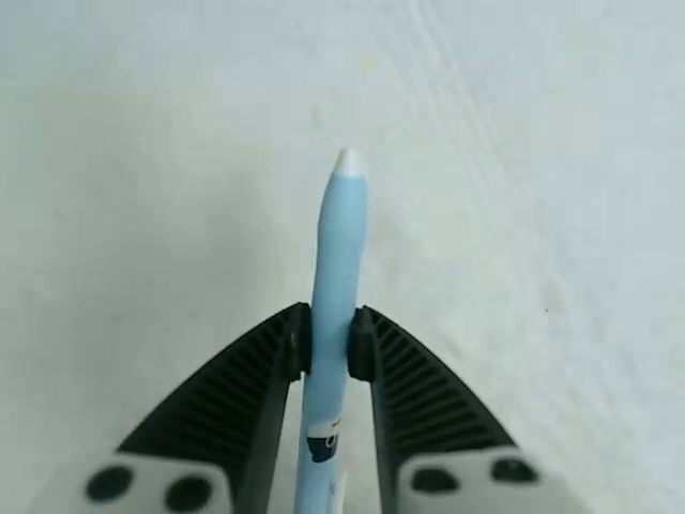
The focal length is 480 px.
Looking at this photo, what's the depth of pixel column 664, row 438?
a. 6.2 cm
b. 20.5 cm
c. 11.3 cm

b

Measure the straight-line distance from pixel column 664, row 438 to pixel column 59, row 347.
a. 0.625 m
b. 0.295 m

b

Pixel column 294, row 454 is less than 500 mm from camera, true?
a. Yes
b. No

a

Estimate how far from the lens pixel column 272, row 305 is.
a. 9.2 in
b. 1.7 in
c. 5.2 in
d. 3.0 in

a

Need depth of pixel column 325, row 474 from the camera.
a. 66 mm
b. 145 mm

b

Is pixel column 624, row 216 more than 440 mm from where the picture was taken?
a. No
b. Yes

a

